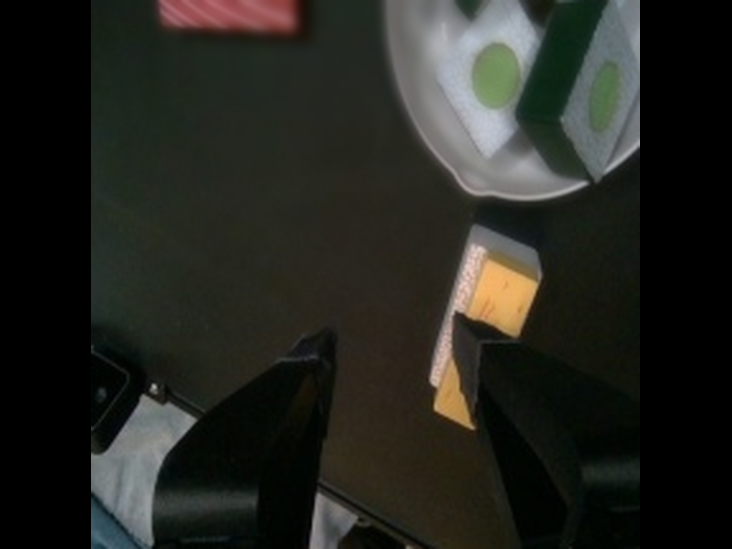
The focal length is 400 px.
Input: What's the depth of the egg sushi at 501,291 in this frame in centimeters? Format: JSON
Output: {"result_cm": 18.6}
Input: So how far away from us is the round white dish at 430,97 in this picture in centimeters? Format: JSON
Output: {"result_cm": 18.3}
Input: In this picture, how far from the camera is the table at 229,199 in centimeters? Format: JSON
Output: {"result_cm": 25.5}
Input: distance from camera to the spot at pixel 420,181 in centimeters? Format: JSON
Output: {"result_cm": 21.4}
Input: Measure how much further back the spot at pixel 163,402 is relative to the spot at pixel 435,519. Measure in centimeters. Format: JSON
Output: {"result_cm": 5.0}
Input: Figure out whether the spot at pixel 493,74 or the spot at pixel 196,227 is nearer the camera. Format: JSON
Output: {"result": "spot at pixel 493,74"}
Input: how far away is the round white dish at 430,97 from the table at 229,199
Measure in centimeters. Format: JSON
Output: {"result_cm": 13.9}
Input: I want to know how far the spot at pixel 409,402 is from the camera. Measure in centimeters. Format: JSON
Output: {"result_cm": 26.7}
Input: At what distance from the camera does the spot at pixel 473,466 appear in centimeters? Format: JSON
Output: {"result_cm": 27.1}
